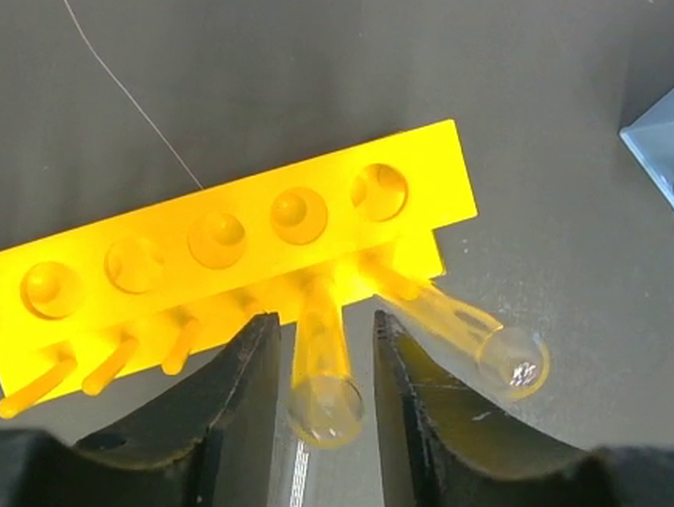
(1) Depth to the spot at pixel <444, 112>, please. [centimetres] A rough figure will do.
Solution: 32 centimetres
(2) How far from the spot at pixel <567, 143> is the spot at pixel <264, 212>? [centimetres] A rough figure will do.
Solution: 19 centimetres
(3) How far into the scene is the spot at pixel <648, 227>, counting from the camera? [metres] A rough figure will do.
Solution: 0.34 metres
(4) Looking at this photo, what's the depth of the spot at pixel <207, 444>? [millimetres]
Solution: 73 millimetres
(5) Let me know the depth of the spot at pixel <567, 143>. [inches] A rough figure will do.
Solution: 13 inches
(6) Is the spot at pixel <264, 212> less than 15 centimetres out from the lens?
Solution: no
